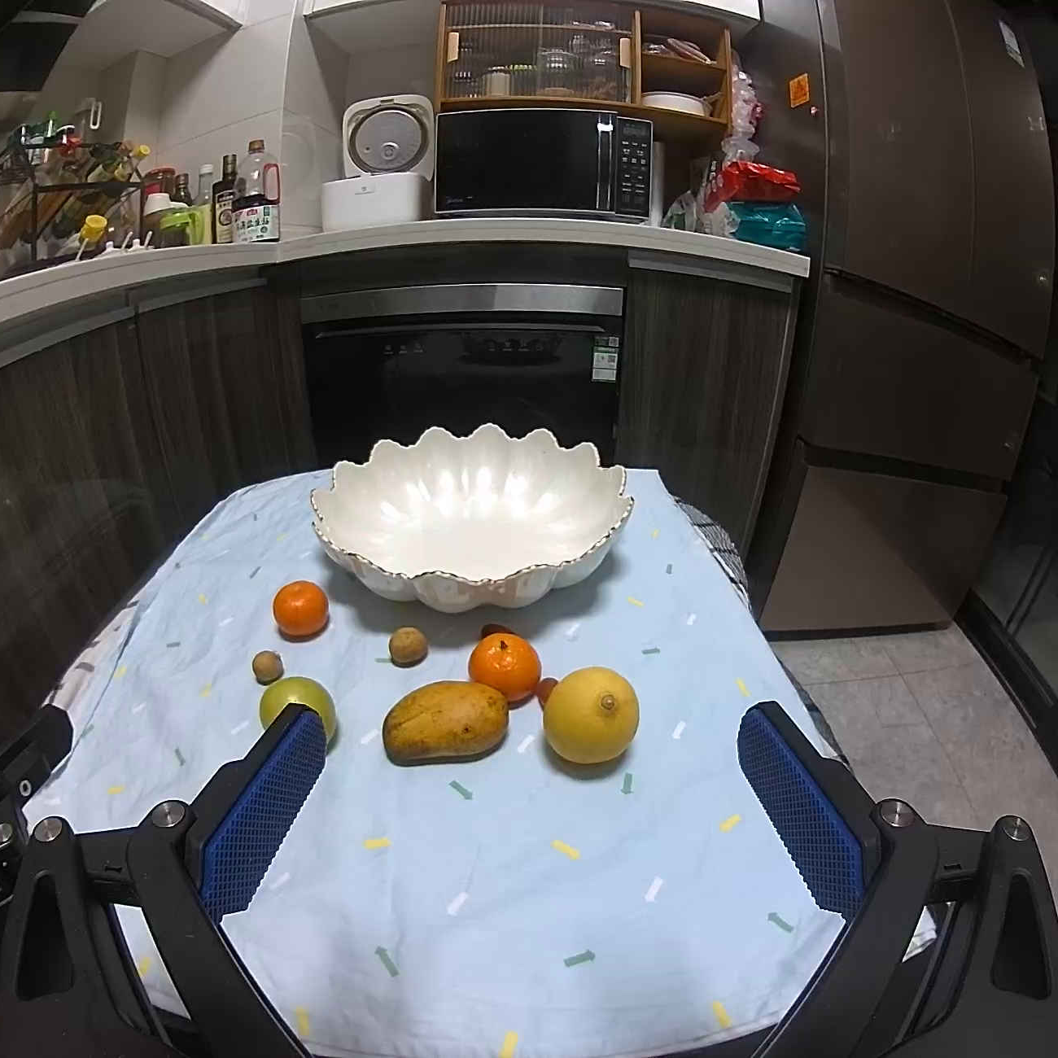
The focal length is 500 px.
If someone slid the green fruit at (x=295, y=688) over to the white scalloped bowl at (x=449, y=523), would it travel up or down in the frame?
up
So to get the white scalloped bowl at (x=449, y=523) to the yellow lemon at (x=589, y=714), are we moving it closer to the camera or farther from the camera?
closer
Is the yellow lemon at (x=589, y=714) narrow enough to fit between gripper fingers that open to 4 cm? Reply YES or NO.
NO
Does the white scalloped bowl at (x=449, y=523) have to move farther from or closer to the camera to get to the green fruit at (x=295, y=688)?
closer
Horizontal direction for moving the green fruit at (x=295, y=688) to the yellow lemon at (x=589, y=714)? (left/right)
right
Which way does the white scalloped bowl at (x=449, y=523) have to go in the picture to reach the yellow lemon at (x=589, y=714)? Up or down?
down
